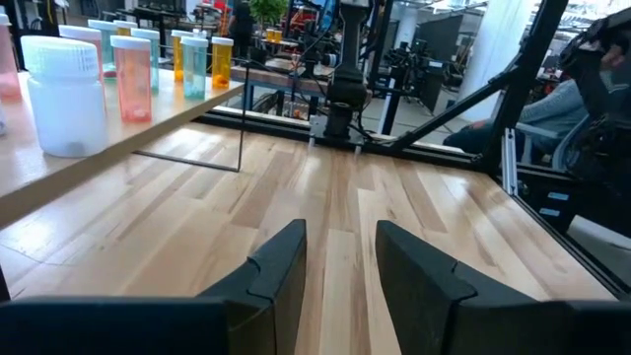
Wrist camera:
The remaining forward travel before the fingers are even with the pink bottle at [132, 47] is 15.3 centimetres.
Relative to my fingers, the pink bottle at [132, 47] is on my left.
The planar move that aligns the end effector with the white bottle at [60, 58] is 14.3 centimetres left and 5.9 centimetres up.
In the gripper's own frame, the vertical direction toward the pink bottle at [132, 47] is up.
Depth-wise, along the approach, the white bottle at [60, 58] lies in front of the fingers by 7.7 centimetres.
